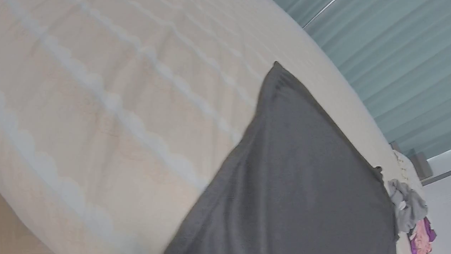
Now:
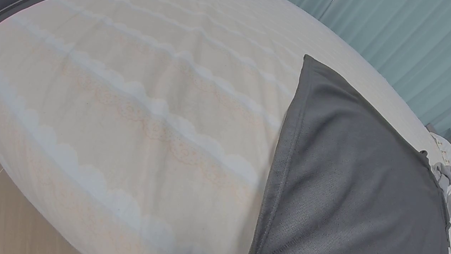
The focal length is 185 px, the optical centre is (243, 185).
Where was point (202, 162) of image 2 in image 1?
[146, 158]
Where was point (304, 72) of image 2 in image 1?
[269, 79]
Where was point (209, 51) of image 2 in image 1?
[175, 49]
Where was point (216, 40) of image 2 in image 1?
[185, 38]
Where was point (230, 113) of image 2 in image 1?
[181, 113]
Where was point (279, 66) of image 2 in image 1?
[244, 70]
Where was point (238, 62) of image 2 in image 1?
[201, 62]
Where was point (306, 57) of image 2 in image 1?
[275, 64]
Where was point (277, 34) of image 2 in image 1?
[252, 36]
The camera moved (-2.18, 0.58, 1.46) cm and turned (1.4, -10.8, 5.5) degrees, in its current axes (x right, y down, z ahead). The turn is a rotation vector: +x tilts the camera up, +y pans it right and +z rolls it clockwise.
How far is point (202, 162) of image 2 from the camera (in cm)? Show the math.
Match in image 1: (146, 158)
Lens distortion: too large to triangulate
Depth ≈ 13.6 cm
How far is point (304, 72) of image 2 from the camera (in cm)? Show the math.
Match in image 1: (269, 79)
Lens distortion: too large to triangulate
Depth ≈ 27.8 cm
